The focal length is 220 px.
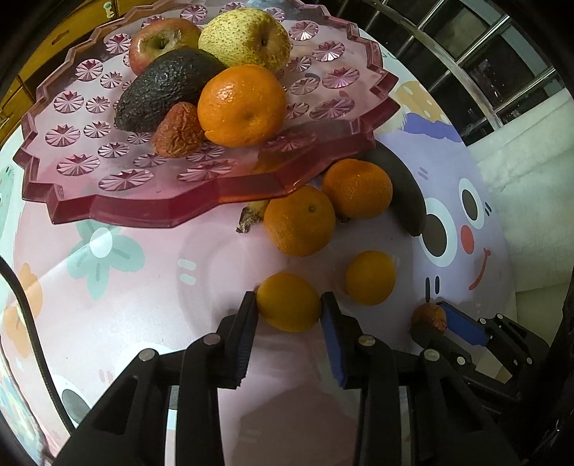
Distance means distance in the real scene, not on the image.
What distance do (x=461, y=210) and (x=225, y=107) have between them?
256 mm

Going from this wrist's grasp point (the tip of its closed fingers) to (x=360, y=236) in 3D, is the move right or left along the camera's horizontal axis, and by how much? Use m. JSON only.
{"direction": "right", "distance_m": 0.055}

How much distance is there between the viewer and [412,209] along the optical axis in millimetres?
147

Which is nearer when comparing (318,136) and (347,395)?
(318,136)

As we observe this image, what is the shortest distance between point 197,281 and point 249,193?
80 millimetres

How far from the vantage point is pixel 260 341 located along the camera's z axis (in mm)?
127

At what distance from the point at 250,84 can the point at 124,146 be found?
0.095 meters

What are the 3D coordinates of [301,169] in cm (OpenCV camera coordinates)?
(0.6, -2.6, 7.5)

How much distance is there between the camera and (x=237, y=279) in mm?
131

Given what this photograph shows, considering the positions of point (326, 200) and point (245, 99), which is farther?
point (326, 200)

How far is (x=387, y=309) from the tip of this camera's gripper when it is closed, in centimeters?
8.1

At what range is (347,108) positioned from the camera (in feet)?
0.351

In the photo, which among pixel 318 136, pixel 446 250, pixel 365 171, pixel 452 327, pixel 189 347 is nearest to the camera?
pixel 189 347

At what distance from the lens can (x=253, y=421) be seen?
114mm

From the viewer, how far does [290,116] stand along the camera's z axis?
0.129 metres

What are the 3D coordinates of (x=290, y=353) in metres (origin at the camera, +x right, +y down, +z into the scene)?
(0.003, 0.071, 0.129)

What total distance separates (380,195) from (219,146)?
0.098m

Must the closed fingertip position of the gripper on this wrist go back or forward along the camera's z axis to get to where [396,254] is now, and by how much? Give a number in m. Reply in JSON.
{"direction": "forward", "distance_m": 0.028}

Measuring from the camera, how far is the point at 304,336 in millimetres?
133

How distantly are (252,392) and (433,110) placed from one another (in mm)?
392

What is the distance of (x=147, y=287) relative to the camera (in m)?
0.117

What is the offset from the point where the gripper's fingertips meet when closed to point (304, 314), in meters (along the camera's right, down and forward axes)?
(0.010, 0.002, -0.022)

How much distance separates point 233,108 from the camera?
8.5 centimetres

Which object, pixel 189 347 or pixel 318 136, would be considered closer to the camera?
pixel 189 347

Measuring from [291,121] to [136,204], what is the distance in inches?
4.13

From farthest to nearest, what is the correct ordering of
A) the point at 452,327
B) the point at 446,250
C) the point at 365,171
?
the point at 446,250 → the point at 452,327 → the point at 365,171

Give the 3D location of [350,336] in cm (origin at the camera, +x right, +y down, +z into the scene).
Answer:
(2.7, 3.8, 8.3)
